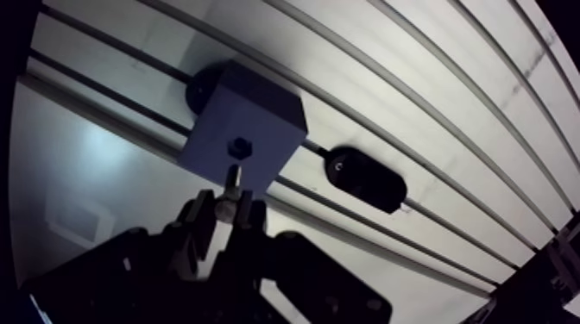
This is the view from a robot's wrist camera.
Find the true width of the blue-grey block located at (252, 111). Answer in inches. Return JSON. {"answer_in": 2.9}
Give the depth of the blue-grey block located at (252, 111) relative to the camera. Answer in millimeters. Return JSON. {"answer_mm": 230}
